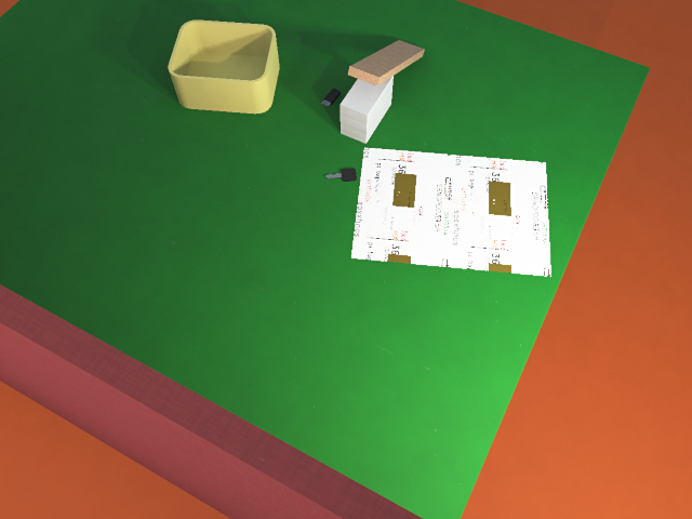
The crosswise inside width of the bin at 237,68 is 12.4 cm.
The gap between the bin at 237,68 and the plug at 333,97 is 8.5 cm.
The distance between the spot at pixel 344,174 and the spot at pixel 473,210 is 21.2 cm.
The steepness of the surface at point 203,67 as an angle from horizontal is 0 deg.
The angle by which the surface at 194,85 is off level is 90 deg.
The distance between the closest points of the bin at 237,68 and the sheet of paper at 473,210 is 18.3 cm.
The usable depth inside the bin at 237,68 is 7.0 cm.
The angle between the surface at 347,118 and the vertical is 0 deg.
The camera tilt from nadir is 29 deg.
